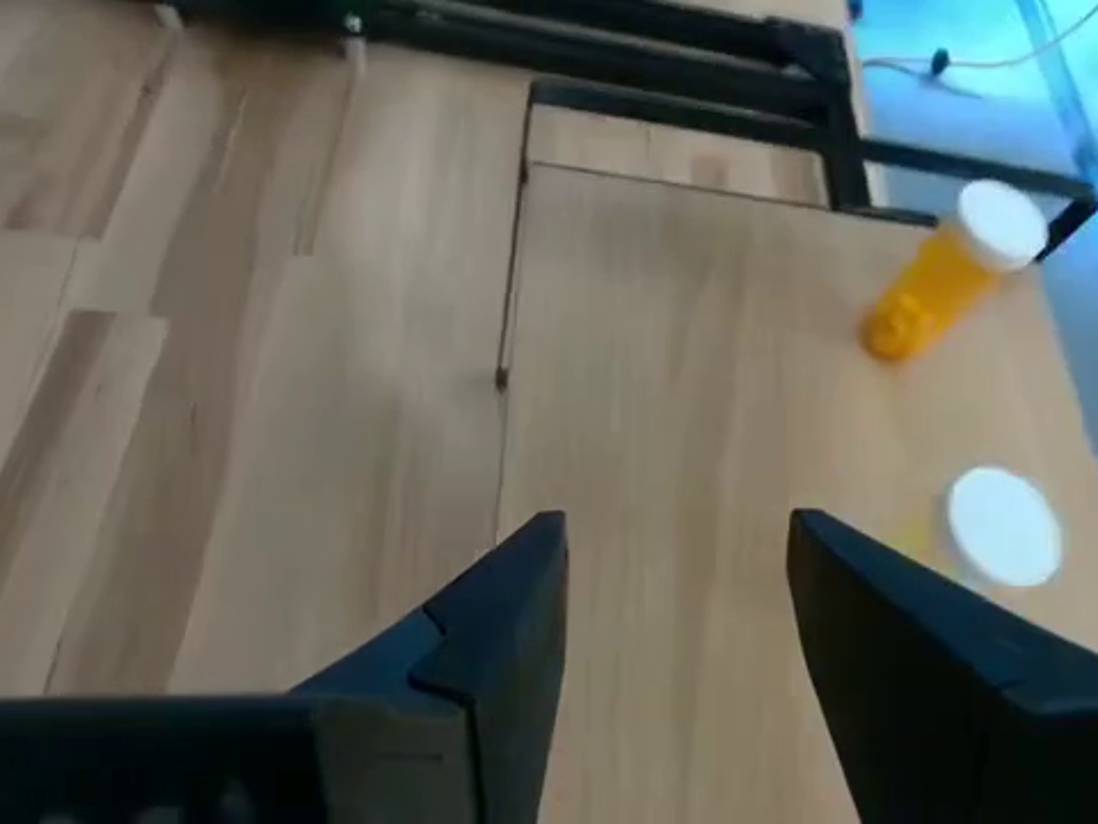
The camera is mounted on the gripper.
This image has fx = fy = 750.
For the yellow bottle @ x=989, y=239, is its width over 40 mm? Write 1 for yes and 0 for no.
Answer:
0
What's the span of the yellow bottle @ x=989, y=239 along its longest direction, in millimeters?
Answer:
~64 mm
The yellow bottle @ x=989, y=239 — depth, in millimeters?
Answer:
~199 mm
